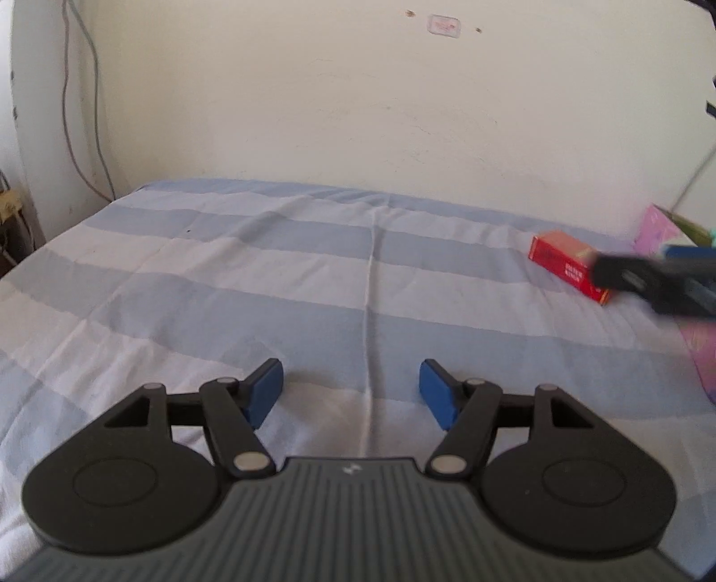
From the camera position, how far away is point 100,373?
0.147 metres

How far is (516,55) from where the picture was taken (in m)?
0.265

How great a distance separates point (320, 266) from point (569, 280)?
20.5 centimetres

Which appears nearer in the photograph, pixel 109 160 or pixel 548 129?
pixel 548 129

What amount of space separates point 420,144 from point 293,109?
153mm

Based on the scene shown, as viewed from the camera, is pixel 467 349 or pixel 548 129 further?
pixel 548 129

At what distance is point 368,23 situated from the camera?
0.276 metres

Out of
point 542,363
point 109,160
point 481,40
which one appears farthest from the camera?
point 109,160

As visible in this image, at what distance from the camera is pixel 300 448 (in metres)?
0.129

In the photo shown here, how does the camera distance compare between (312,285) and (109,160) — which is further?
(109,160)

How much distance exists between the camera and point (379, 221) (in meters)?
0.313

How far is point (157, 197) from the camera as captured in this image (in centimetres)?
36.0

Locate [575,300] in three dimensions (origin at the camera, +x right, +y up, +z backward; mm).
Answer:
(176, -6, -221)

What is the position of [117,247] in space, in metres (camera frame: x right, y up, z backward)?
(-0.219, 0.042, -0.259)

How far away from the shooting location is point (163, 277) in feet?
0.730

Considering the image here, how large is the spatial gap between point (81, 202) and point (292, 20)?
1.409 feet

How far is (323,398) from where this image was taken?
0.498 feet

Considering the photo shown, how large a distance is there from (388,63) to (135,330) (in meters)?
0.346

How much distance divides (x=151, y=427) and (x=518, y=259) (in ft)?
0.944

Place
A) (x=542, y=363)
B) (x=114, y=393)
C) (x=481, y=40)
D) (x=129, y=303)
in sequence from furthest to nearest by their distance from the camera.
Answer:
1. (x=481, y=40)
2. (x=129, y=303)
3. (x=542, y=363)
4. (x=114, y=393)

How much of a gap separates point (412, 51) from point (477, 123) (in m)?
0.108

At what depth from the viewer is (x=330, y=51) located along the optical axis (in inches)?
11.89

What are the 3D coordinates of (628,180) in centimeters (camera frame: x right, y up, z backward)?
(36.2, 14.5, -30.6)
